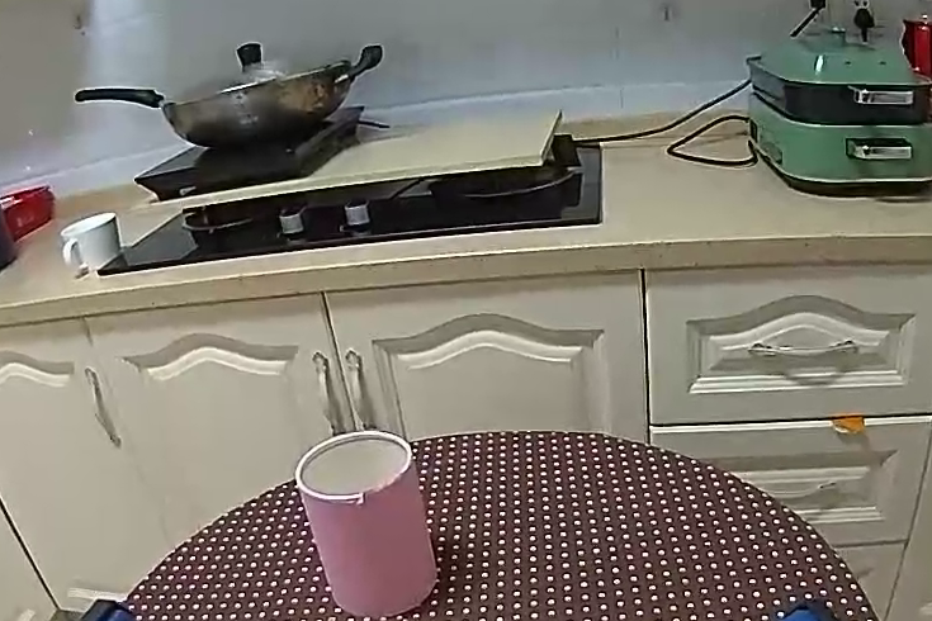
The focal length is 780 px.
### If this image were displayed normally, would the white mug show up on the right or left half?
Left

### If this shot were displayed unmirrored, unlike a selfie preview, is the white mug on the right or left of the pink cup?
Left

